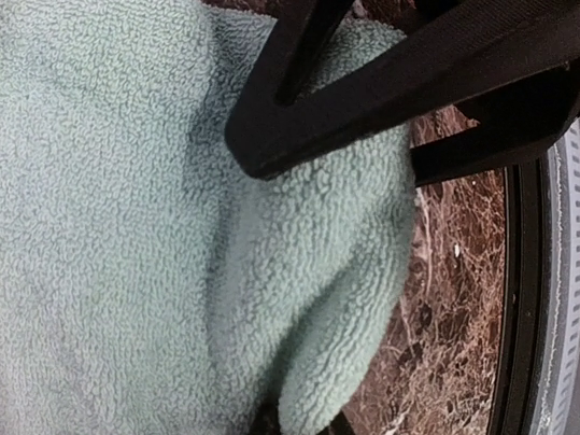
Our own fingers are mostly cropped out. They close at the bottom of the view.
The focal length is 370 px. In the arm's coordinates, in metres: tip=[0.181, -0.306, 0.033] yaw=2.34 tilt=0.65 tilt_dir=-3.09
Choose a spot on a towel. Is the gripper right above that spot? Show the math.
Towel: at (152, 292)
Spot straight below the gripper: (301, 416)
Offset right in the picture ~ -0.035 m
Offset up in the picture ~ 0.035 m
Picture right, in the arm's axes = (cos(yaw), sin(yaw)) = (cos(2.34), sin(2.34)) = (-0.696, 0.718)
Picture up, in the arm's axes = (-sin(yaw), cos(yaw)) = (-0.718, -0.696)
Move = offset right * picture right + offset up * picture up = -0.035 * (-0.696, 0.718) + 0.035 * (-0.718, -0.696) = (-0.001, -0.049) m
Target = tip + move = (0.181, -0.306) + (-0.001, -0.049) = (0.180, -0.355) m
Distance to move = sqrt((-0.001)**2 + (-0.049)**2) = 0.049 m
Lined up (within 0.02 m)? 0.049 >= 0.02, so no
